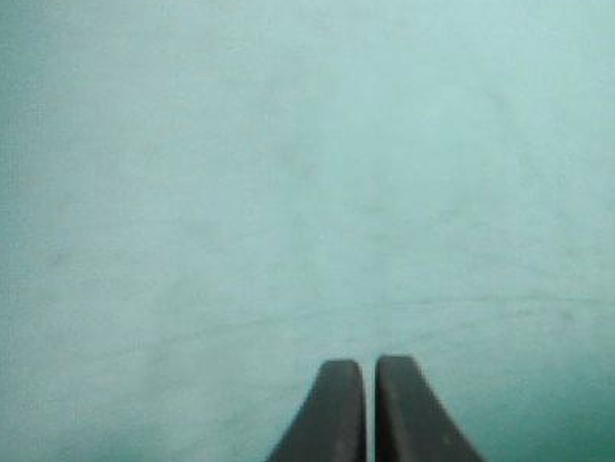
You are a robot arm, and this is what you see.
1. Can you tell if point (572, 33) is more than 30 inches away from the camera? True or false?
False.
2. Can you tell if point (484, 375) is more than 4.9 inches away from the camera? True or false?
True.
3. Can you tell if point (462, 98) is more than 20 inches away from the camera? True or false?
False.
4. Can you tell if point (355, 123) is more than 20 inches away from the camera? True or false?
False.
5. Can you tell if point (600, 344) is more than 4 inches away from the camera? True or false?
True.
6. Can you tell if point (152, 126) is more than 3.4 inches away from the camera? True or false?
True.
